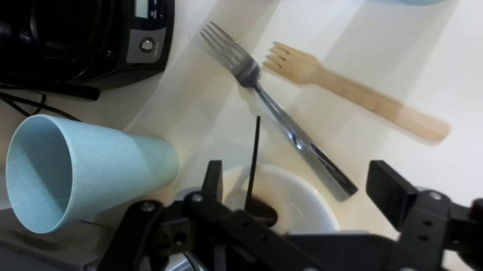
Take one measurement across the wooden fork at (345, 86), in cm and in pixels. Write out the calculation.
Physical size ≈ 15.3 cm
Edge pixels: (270, 54), (449, 131)
Apparent size = √((449 - 270)² + (131 - 54)²) = 195 px
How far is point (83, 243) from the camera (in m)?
0.228
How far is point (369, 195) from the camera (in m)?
0.160
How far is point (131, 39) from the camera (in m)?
0.285
